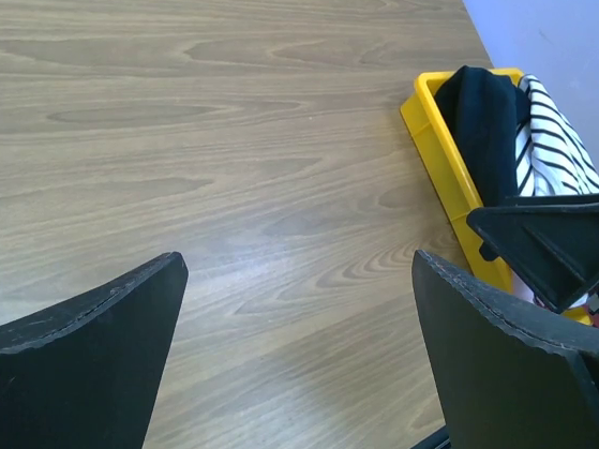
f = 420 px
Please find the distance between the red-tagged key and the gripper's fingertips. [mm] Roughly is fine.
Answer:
No red-tagged key visible
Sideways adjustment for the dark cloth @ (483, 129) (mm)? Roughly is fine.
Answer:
215 mm right
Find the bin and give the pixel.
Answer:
(431, 129)
